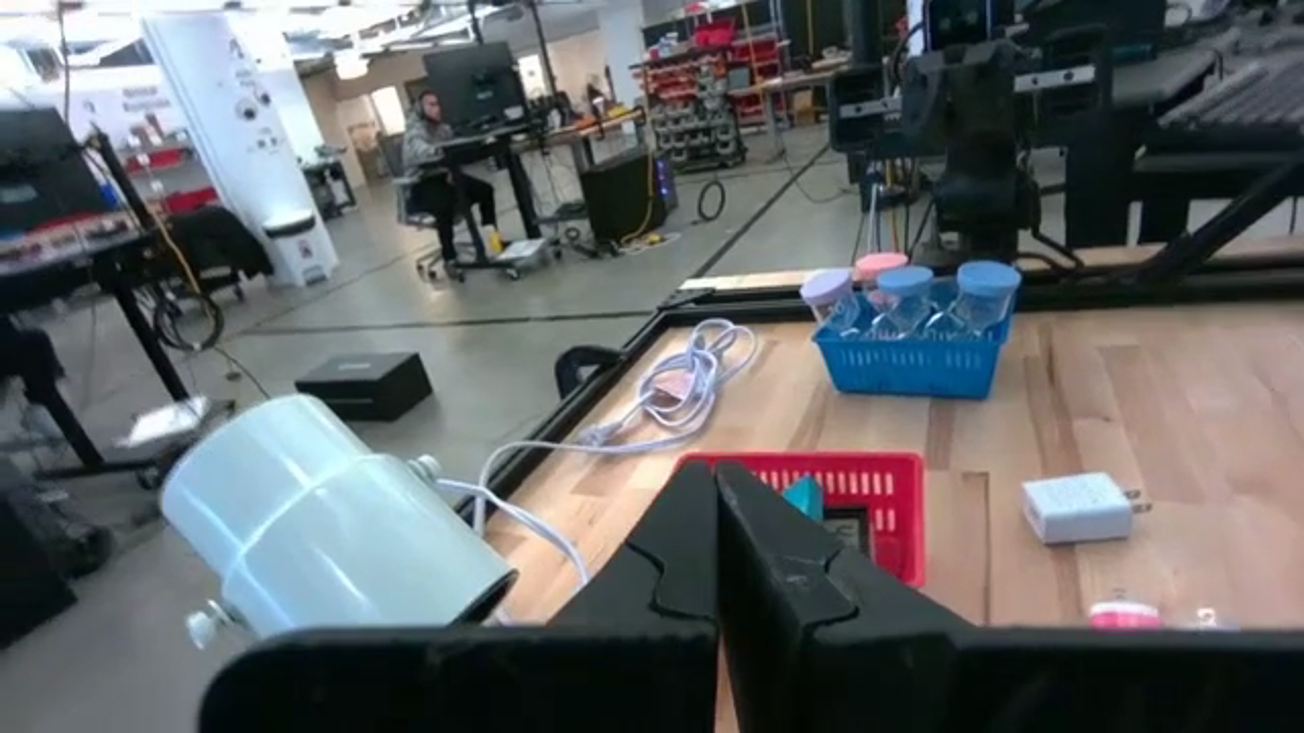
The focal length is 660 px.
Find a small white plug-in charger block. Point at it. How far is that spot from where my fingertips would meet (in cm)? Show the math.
Where the fingertips would meet: at (719, 488), depth ≈ 11.0 cm
Small white plug-in charger block: at (1080, 510), depth ≈ 37.0 cm
Ahead = object depth − fingertip depth = 37.0 − 11.0 = 26.0 cm
Right of the fingertips ≈ 22.9 cm
Down from the fingertips ≈ 5.9 cm
Distance = √(ahead² + right² + down²) = √(26.0² + 22.9² + 5.9²) = 35.1 cm
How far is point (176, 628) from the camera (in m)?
1.829
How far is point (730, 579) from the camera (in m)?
0.087
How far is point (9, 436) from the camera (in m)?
2.911
